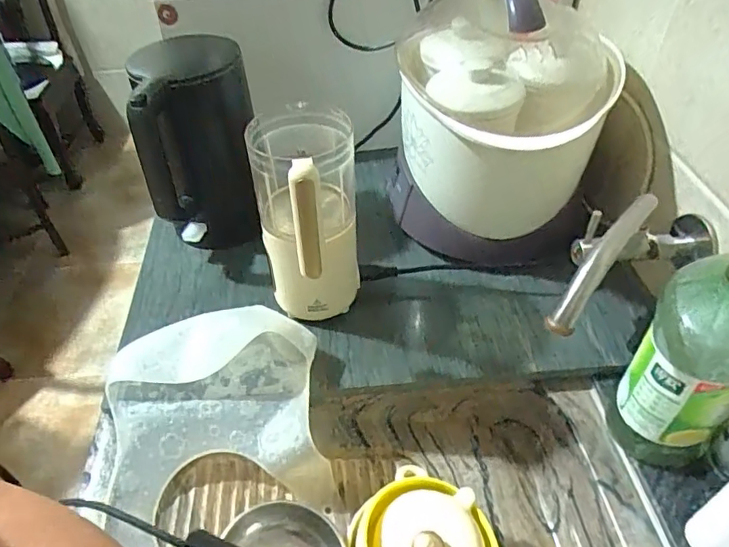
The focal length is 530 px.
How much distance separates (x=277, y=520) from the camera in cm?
52.5

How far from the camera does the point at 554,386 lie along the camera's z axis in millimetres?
609

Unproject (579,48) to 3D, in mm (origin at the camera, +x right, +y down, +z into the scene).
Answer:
(242, -255, 619)

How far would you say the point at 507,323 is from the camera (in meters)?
0.63

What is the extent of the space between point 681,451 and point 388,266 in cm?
36.0

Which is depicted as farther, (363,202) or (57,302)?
(57,302)

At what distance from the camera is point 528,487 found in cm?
62.1

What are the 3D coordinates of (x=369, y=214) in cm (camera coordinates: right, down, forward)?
(0.6, -8.7, 77.8)

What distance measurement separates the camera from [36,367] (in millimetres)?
1638

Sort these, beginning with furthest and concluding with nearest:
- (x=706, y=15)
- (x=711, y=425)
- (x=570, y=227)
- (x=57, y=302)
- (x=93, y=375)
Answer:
(x=57, y=302), (x=93, y=375), (x=570, y=227), (x=706, y=15), (x=711, y=425)

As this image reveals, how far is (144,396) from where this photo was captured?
57.3 centimetres

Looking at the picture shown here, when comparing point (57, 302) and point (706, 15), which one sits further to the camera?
point (57, 302)

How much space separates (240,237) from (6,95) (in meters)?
1.60

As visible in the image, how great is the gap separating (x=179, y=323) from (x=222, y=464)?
0.536 feet

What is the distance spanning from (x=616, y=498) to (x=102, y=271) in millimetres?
1972

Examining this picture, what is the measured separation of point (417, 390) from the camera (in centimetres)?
60.7

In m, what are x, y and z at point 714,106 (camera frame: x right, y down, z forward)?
(0.338, -0.162, 0.539)

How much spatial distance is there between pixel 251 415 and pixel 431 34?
53.0 cm

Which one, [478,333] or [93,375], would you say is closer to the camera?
[478,333]

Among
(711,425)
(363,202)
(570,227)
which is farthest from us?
(363,202)

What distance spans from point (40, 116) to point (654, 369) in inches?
82.44

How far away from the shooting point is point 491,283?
685 millimetres

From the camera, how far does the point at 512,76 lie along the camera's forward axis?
599 mm
